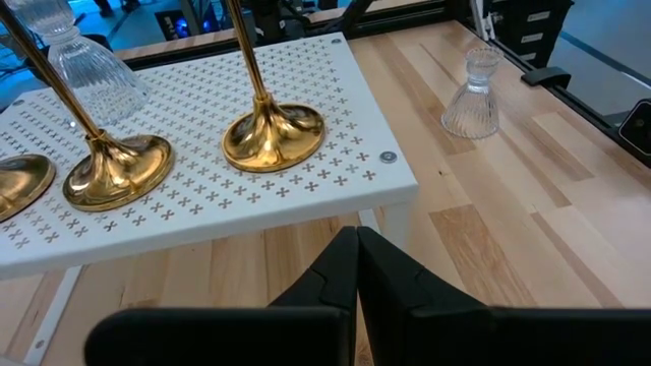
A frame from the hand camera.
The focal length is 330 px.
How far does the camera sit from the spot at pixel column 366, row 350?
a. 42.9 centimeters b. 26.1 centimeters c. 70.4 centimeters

b. 26.1 centimeters

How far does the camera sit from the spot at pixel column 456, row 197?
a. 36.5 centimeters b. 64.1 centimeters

a. 36.5 centimeters

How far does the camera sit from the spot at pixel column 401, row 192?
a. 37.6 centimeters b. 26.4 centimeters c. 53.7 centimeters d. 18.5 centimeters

d. 18.5 centimeters

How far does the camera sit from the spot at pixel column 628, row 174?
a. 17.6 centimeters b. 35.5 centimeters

b. 35.5 centimeters

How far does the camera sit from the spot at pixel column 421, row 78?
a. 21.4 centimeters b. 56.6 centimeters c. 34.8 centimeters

b. 56.6 centimeters

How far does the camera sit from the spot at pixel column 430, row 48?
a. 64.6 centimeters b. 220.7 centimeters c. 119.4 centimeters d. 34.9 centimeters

a. 64.6 centimeters

